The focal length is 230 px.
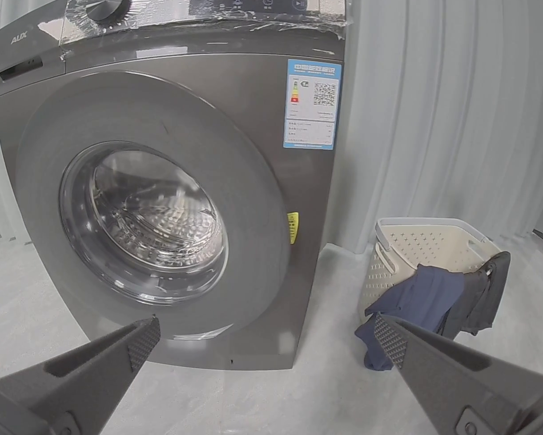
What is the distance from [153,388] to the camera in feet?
1.634

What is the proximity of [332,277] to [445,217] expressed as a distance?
726 millimetres

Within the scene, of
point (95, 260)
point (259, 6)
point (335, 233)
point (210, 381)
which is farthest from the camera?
point (335, 233)

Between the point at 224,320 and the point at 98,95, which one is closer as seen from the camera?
the point at 98,95

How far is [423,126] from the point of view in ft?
2.590

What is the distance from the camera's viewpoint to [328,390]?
0.542 meters

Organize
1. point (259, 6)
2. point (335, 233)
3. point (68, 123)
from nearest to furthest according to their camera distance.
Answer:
point (259, 6) < point (68, 123) < point (335, 233)

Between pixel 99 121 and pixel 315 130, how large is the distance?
0.275 m

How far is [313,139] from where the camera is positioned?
0.941 feet

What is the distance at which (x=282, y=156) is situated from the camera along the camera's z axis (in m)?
0.296

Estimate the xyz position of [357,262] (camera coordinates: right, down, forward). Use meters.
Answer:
(0.399, 0.212, 1.034)

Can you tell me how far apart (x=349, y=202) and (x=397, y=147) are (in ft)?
1.035

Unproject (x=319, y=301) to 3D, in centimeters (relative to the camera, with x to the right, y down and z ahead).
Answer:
(18.0, 31.2, 82.9)

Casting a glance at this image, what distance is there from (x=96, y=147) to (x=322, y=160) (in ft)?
1.027

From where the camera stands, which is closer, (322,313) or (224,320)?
(224,320)

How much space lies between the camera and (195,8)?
0.194m

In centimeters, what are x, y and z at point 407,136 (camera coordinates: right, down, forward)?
(56.5, -32.8, 84.4)

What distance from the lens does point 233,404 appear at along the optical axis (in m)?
0.498

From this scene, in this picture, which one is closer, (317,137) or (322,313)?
(317,137)

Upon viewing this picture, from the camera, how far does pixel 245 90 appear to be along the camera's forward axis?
25.1 centimetres

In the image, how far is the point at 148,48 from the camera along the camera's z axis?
0.213 m

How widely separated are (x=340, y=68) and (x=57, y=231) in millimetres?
511

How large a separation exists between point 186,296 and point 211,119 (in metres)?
0.310
